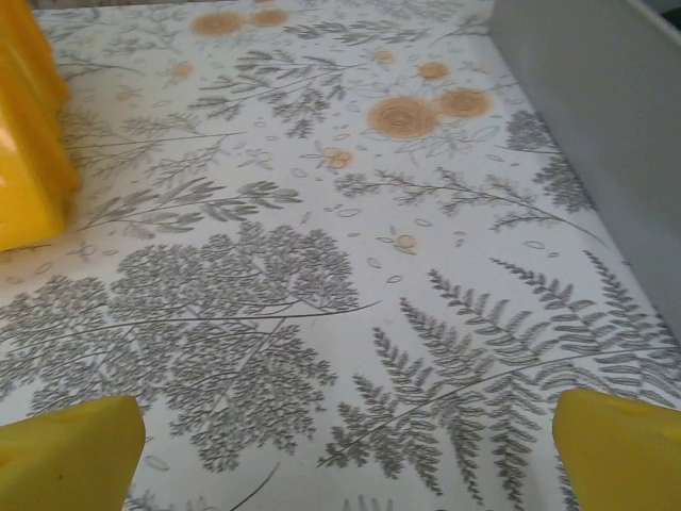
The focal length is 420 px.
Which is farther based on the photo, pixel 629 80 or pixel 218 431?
pixel 629 80

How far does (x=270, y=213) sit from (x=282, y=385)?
8.6 centimetres

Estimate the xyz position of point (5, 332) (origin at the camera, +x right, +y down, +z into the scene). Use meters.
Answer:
(-0.139, 0.032, 0.169)

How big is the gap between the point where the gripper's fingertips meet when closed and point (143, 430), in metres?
0.048

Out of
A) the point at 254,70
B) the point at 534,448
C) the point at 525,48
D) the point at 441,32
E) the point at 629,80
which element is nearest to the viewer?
the point at 534,448

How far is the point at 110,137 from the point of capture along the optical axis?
0.793ft

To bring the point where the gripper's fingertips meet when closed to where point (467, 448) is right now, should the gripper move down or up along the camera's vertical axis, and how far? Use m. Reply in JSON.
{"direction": "down", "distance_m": 0.030}

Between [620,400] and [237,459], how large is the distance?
11.5 centimetres

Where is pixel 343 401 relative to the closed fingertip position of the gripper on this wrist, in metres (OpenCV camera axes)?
(-0.001, 0.018, 0.057)

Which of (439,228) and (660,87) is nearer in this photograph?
(660,87)

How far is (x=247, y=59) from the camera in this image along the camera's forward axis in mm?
289

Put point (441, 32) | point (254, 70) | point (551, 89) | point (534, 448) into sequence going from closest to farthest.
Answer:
1. point (534, 448)
2. point (551, 89)
3. point (254, 70)
4. point (441, 32)

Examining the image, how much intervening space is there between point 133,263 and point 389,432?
134 millimetres

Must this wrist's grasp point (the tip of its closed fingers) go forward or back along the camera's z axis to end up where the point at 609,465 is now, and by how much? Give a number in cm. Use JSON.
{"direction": "back", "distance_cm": 1.7}

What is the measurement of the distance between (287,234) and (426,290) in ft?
0.226

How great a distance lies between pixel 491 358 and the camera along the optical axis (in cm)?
15.9

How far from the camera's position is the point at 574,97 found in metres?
0.205

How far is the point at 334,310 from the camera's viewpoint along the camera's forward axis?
0.173 m

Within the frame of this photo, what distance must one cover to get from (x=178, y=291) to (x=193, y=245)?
0.025m

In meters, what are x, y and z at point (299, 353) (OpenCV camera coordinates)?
(-0.017, 0.038, 0.162)

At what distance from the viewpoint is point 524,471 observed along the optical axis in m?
0.136

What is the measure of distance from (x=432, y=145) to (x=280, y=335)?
0.137 meters

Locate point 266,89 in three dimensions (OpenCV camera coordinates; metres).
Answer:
(-0.050, -0.106, 0.266)

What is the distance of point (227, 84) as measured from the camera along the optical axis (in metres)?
0.271

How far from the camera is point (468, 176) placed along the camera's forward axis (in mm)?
217

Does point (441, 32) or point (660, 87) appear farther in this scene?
point (441, 32)

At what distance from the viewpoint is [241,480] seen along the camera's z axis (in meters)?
0.136
